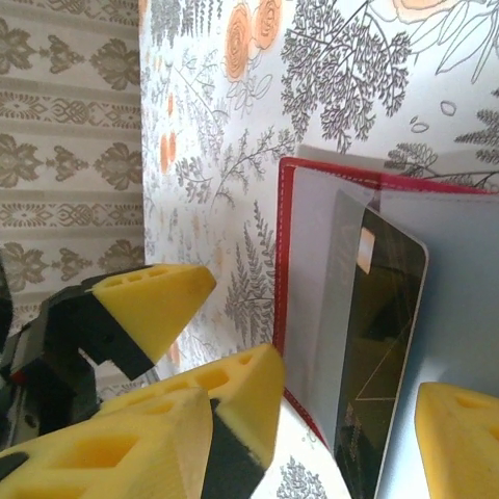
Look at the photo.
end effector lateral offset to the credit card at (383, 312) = 2.0 cm to the right
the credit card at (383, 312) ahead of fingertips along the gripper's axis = 2.8 cm
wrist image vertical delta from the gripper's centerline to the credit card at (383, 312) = 0.6 cm up
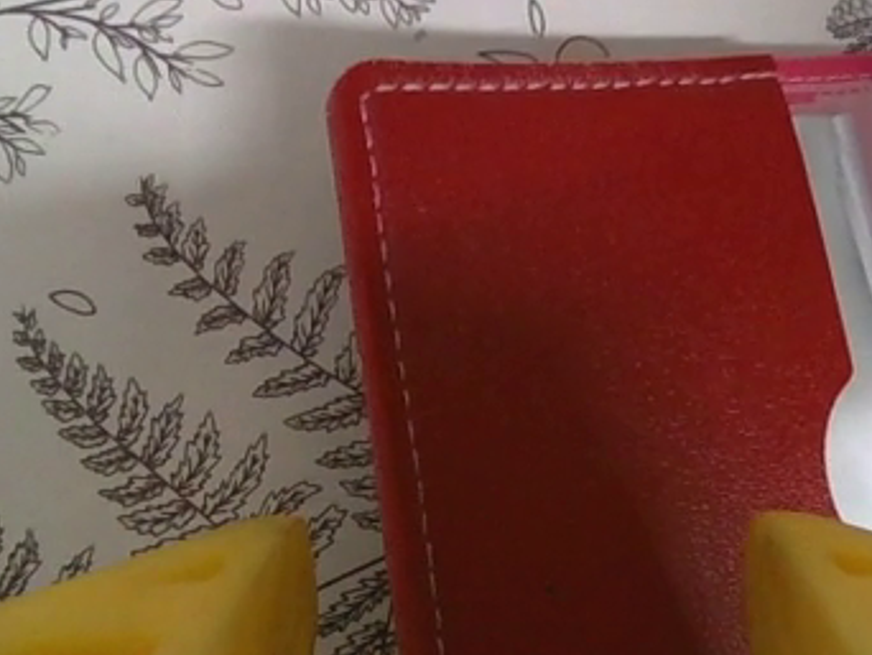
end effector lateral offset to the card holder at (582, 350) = 0.5 cm to the right
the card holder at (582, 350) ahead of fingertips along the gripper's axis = 1.8 cm
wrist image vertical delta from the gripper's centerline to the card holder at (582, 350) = 1.1 cm up
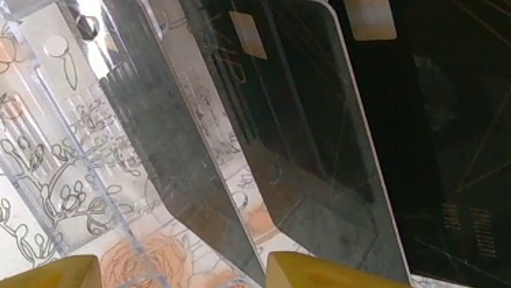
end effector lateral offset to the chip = 3.5 cm to the right
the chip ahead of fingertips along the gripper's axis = 2.6 cm
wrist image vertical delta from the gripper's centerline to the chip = 4.0 cm up
